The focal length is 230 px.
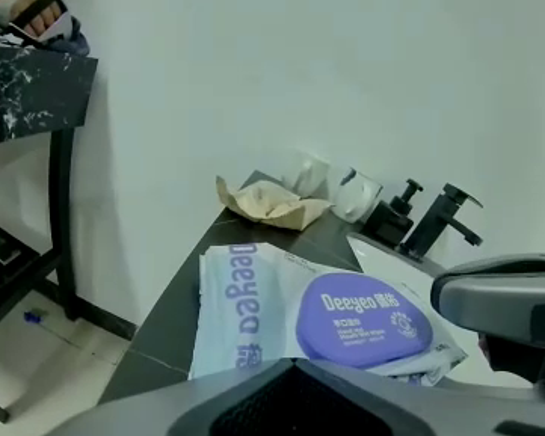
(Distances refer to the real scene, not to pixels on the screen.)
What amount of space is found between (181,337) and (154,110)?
0.48 metres

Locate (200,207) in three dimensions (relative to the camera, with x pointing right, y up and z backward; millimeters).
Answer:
(-163, 26, -506)

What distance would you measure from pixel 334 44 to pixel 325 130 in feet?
0.54

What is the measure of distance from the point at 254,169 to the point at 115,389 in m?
0.44

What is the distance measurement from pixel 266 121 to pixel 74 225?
1.955ft

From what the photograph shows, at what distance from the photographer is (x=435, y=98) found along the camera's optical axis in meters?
0.38

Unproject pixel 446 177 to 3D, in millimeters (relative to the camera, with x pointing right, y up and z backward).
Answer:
(387, 103, -436)

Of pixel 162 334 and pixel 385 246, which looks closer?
pixel 162 334

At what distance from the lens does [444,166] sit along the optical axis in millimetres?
428

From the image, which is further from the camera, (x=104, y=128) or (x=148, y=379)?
(x=104, y=128)

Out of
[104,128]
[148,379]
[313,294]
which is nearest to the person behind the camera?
[148,379]

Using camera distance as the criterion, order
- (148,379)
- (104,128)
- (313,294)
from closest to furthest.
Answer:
(148,379)
(313,294)
(104,128)

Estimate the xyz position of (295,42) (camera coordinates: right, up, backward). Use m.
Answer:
(0.037, 0.323, -0.372)

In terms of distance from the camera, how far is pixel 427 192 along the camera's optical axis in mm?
453

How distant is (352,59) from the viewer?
1.228 ft

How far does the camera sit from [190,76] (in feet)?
1.32

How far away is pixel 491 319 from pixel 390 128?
0.43m

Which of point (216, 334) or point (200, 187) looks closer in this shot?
point (216, 334)

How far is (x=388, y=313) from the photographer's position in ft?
0.44

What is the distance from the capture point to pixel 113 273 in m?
0.60

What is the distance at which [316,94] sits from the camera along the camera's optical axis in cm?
40.5

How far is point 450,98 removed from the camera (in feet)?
1.23
